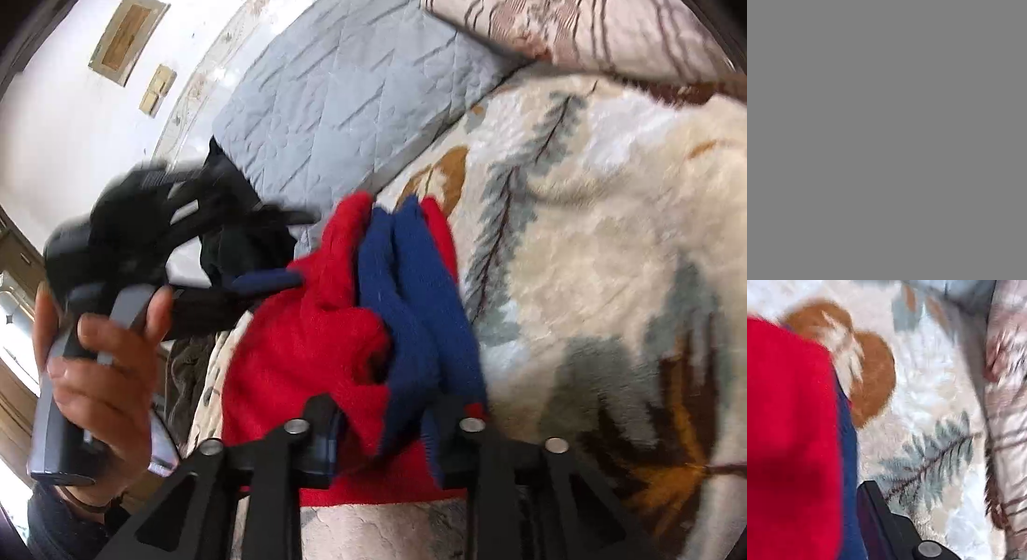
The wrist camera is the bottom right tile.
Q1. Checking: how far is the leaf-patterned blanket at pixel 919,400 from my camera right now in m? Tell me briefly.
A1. 0.303 m or so.

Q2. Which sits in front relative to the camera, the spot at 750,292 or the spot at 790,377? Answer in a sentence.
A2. The closer one is the spot at 790,377.

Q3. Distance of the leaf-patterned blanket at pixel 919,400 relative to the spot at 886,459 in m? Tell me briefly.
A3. ~0.074 m

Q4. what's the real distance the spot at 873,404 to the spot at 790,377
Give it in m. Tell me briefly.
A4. Somewhere around 0.116 m.

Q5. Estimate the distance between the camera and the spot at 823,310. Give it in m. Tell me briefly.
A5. 0.250 m or so.

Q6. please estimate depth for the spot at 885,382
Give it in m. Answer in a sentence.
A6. The depth is 0.276 m.

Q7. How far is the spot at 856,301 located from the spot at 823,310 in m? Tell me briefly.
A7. Approximately 0.043 m.

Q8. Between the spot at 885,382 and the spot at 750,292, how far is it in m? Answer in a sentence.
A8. It's about 0.135 m.

